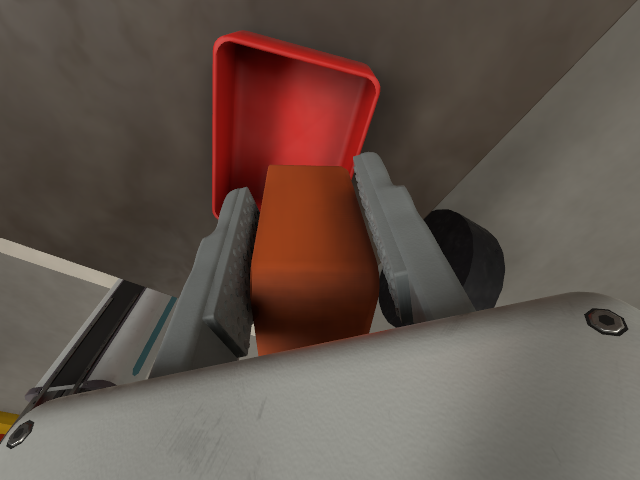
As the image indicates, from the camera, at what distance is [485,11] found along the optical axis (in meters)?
0.189

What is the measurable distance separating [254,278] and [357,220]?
0.159ft

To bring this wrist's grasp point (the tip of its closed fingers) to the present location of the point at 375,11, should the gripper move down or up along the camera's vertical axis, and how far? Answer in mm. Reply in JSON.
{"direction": "up", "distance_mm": 119}

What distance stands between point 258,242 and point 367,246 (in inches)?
1.54

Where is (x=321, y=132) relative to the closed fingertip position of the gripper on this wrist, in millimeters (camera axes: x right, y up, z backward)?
(8, 58, -93)

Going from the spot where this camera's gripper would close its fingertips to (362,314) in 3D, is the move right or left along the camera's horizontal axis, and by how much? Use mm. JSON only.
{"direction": "right", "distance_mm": 22}

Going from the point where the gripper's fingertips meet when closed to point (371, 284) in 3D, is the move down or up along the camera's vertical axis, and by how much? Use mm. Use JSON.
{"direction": "down", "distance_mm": 43}

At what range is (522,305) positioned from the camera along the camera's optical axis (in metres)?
0.046

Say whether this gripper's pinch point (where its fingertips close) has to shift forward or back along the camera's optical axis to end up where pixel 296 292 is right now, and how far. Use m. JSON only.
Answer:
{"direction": "back", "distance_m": 0.048}

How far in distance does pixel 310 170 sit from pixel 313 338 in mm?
84

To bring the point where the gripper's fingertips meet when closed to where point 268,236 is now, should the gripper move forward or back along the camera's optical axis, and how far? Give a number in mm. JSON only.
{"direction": "back", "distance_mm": 36}

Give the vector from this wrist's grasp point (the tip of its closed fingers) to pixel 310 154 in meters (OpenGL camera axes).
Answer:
(-0.001, 0.043, -0.104)

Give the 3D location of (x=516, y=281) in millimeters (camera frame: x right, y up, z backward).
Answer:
(1109, -234, -1666)

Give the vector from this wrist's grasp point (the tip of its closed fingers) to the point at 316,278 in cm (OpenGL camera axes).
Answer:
(0.6, -4.1, 4.8)

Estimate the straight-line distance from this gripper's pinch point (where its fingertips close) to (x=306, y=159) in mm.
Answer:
114

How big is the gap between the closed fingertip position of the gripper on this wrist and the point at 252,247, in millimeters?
45

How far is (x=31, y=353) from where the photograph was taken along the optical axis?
7.482 feet

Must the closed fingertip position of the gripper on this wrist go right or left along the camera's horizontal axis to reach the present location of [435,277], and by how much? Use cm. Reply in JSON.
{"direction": "right", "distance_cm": 3.3}

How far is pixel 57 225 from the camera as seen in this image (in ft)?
1.000

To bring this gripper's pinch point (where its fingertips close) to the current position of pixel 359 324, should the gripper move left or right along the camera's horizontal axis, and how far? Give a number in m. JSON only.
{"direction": "right", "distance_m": 0.021}
